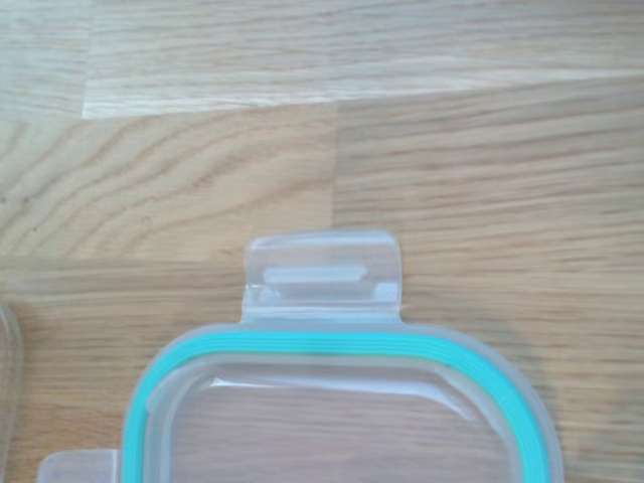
**Which one is deeper in the image, the spot at pixel column 280, row 311 or the spot at pixel column 74, row 94? Return JSON.**
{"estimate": "spot at pixel column 74, row 94"}

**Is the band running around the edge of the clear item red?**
No, the band around its edge is turquoise.

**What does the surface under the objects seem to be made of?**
Wood or wood-look planks

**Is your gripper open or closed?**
I can't tell, because no part of my gripper is visible in the photo.

**What depth does the camera see the spot at pixel column 185, row 251 at? Report lengths in meters. Return JSON.**
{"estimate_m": 0.198}

